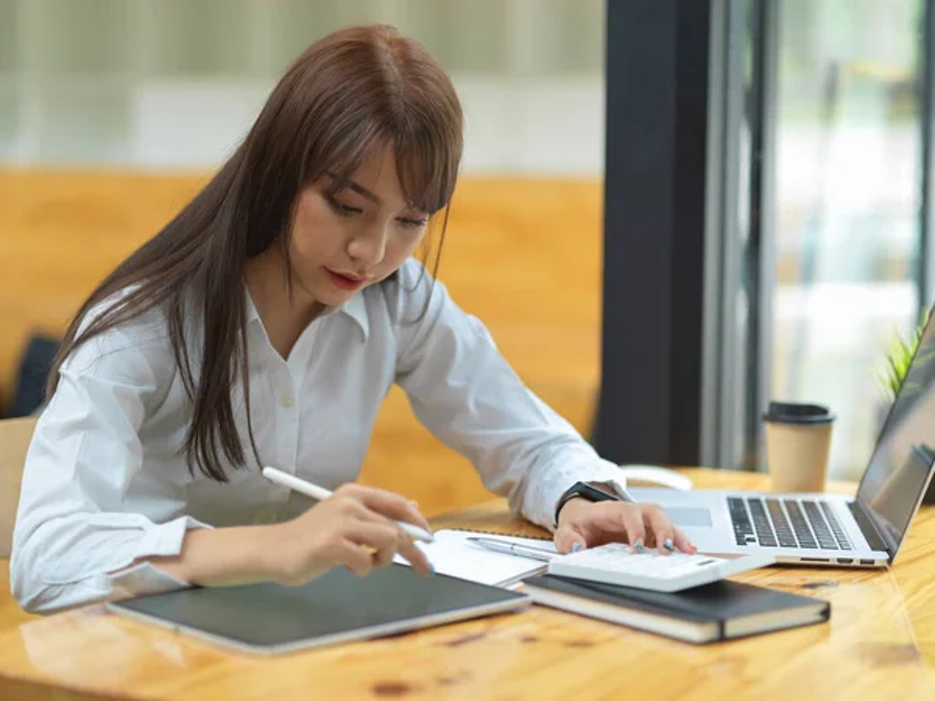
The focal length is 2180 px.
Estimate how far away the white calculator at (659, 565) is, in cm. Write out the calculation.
Edge pixels: (547, 572), (773, 559)
Physical size ≈ 21.3 cm
Size in the image = √((773 − 547)² + (572 − 559)²) = 226 px
Distance = focal length × physical size / size in the image = 2180 × 21.3 / 226 = 205.5 cm
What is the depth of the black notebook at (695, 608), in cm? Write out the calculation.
Edge pixels: (532, 602), (830, 611)
Physical size ≈ 27.3 cm
Size in the image = √((830 − 532)² + (611 − 602)²) = 298 px
Distance = focal length × physical size / size in the image = 2180 × 27.3 / 298 = 199.7 cm
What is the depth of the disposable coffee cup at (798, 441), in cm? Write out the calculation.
Edge pixels: (798, 402), (798, 492)
Physical size ≈ 11.1 cm
Size in the image = 492 − 402 = 90 px
Distance = focal length × physical size / size in the image = 2180 × 11.1 / 90 = 268.9 cm
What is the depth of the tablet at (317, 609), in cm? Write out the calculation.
Edge pixels: (110, 607), (526, 599)
Physical size ≈ 38.1 cm
Size in the image = √((526 − 110)² + (607 − 599)²) = 416 px
Distance = focal length × physical size / size in the image = 2180 × 38.1 / 416 = 199.7 cm
